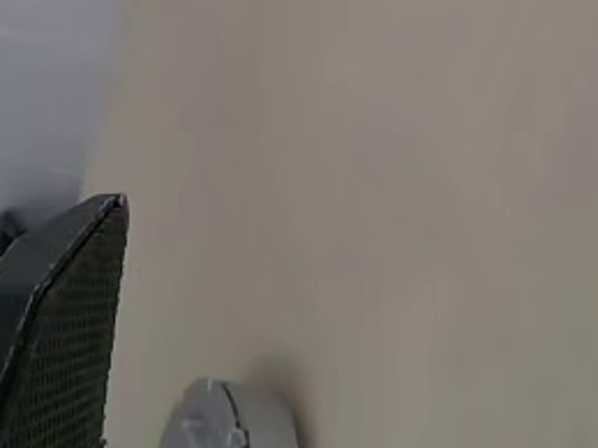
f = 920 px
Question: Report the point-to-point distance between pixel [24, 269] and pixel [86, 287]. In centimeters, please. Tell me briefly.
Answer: roughly 0.7 cm

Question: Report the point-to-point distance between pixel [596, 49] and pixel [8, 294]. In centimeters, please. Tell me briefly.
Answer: roughly 20.5 cm

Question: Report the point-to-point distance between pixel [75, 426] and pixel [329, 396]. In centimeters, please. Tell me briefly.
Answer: roughly 25.4 cm

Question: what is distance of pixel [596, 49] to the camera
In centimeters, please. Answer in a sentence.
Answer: I'd say 24.7 cm.

